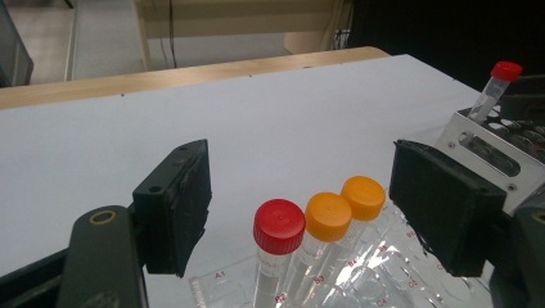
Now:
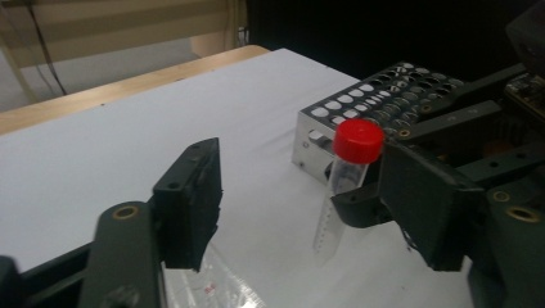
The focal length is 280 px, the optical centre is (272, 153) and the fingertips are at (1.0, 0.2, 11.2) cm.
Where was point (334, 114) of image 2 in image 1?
[490, 120]
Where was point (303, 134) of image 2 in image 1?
[453, 134]
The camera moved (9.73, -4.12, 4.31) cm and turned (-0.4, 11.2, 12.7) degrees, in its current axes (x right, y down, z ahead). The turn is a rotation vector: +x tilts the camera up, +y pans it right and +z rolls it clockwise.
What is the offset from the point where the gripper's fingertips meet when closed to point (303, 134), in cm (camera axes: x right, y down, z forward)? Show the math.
Same point in image 1: (453, 134)
Lens distortion: small
Corrected for the turn = (453, 134) rotated by (0.4, -11.2, -12.7) degrees = (376, 104)
Parallax in x = 376 − 303 = 73 px
Pixels from centre = 376 − 272 = 104 px
Depth = (focal length × move right − pixels from centre × move ahead) ÷ parallax = (280 × 9.73 − 104 × 4.31) ÷ 73 = (2724.4 − 448.24) ÷ 73 = 2276.16 ÷ 73 = 31.2 cm
Right of the camera = (x − centre x) × depth ÷ focal length = (303 − 272) × 31.2 ÷ 280 = 3.5 cm
Down from the camera = (y − centre y) × depth ÷ focal length = (134 − 153) × 31.2 ÷ 280 = -2.1 cm
Offset = (right, down, depth) − fingertips = (3.5, -2.1, 31.2) − (1.0, 0.2, 11.2) = (2.5, -2.3, 20.0) cm
Between the fingers? no
